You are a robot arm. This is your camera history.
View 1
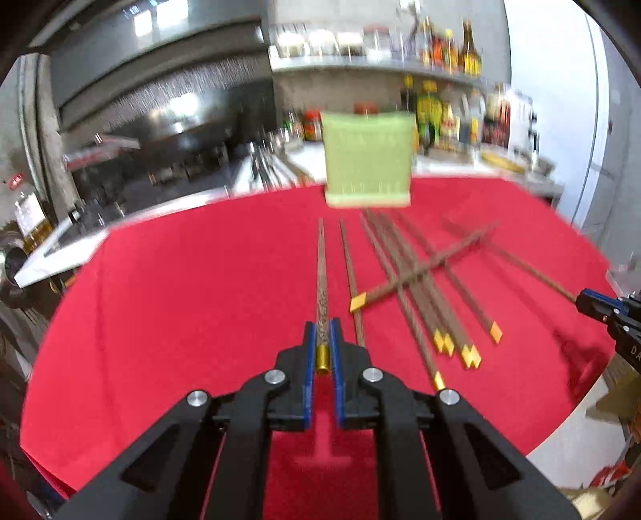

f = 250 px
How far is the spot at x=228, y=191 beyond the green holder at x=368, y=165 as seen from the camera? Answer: 0.115m
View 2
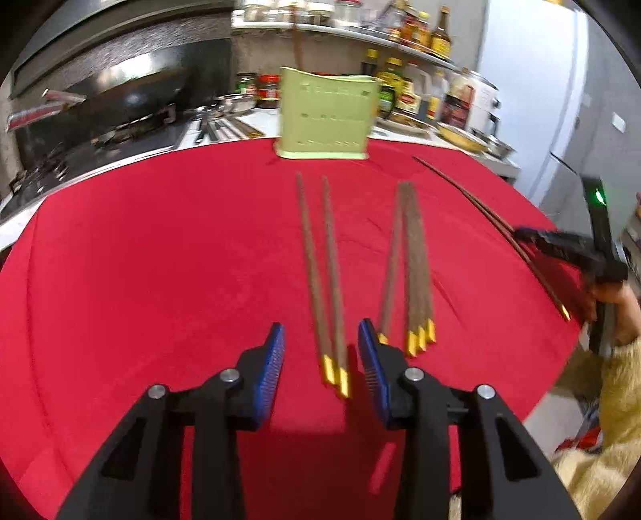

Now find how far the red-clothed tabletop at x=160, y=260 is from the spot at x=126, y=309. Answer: 0.051m
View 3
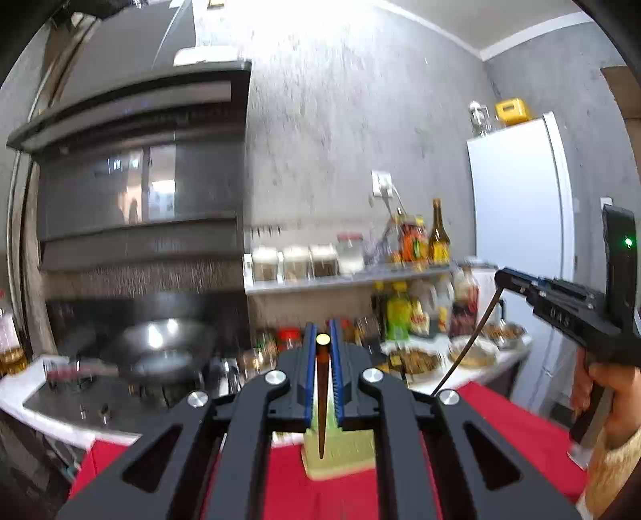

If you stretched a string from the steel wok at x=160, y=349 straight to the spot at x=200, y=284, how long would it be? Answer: 0.255m
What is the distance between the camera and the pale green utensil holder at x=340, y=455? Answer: 0.322m
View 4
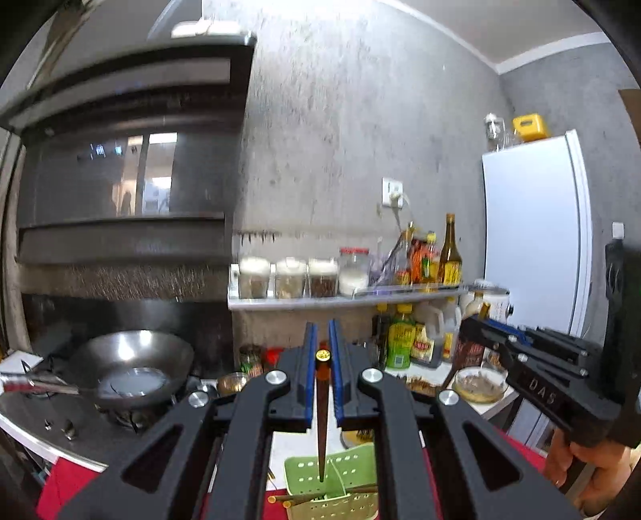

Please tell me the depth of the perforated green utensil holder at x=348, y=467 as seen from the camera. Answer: 0.277m
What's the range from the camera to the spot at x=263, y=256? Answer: 0.692m
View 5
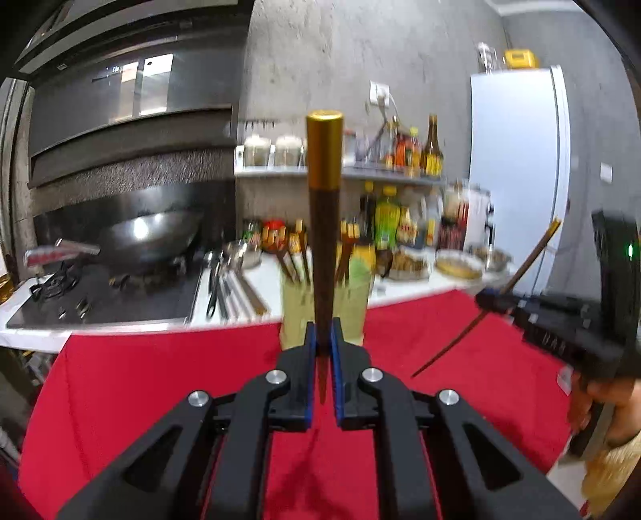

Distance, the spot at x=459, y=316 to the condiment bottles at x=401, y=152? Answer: 0.620m
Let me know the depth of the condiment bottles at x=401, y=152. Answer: 0.800m
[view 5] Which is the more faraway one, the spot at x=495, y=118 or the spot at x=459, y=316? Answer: the spot at x=495, y=118
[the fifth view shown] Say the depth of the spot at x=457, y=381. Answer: 0.322m
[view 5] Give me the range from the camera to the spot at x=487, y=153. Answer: 0.864m
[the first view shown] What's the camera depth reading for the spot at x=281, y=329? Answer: 0.205m
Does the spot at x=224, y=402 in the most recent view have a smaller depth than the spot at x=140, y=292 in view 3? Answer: yes
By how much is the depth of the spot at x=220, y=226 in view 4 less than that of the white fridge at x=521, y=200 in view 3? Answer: 0.147m
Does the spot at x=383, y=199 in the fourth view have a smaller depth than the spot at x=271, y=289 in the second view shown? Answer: no
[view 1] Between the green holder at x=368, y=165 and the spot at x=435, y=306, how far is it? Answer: 0.230m
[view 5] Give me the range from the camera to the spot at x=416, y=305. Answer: 0.540m
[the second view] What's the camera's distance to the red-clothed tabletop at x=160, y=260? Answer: 0.171m
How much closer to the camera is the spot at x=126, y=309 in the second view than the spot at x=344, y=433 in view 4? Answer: 0.284m
